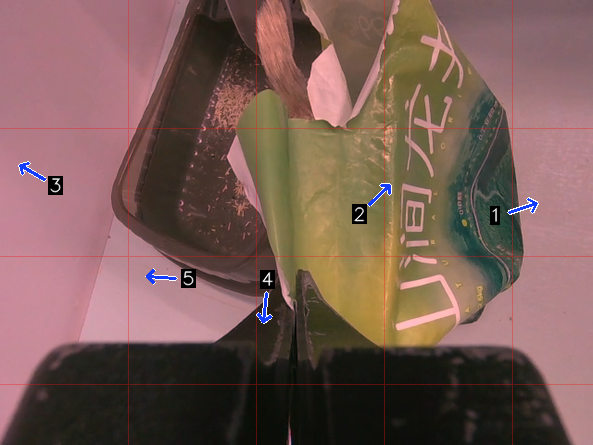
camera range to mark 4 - 9 centimeters
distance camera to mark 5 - 52 centimeters
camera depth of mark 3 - 45 centimeters
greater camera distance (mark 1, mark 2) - mark 1
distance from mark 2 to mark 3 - 49 centimeters
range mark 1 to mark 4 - 32 centimeters
